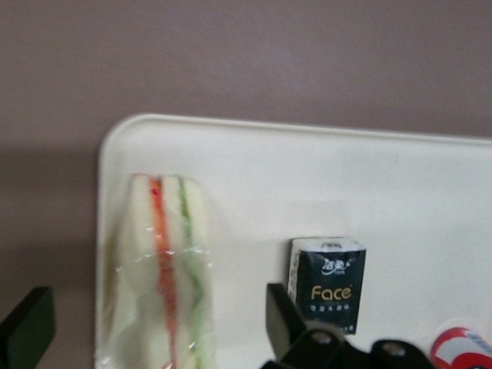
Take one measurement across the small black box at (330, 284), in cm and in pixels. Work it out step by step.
Physical size ≈ 5.5 cm
Edge pixels: (288, 280), (361, 287)
Apparent size = √((361 − 288)² + (287 − 280)²) = 73 px
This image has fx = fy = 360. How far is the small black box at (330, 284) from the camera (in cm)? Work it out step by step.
Depth = focal length × physical size / apparent size = 360 × 5.5 / 73 = 27.1 cm
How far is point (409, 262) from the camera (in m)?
0.318
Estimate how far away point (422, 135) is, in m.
0.301
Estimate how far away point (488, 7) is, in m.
0.295
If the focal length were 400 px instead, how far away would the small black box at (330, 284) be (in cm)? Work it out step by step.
Depth = focal length × physical size / apparent size = 400 × 5.5 / 73 = 30.1 cm
